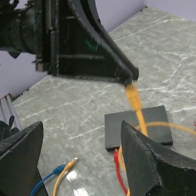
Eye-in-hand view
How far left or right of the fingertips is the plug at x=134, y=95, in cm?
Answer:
right: 5.4
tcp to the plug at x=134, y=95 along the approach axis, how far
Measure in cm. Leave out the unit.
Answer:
5.1
